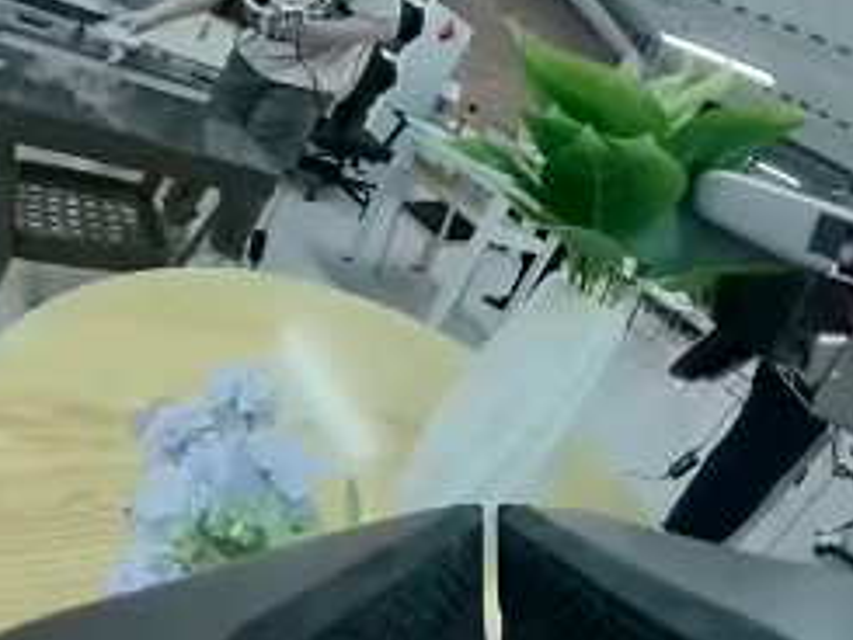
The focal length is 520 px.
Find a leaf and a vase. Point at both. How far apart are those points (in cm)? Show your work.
Leaf: pixel (590, 92), depth ≈ 22.3 cm
Vase: pixel (496, 433), depth ≈ 26.6 cm
Offset across the image ≈ 17.0 cm
Depth offset = 26.6 - 22.3 = 4.3 cm
Distance = √(offset across the image² + depth offset²) = √(17.0² + 4.3²) = 17.5 cm
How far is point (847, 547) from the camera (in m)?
2.224
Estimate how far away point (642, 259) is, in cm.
25.3
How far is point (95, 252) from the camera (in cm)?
101.7
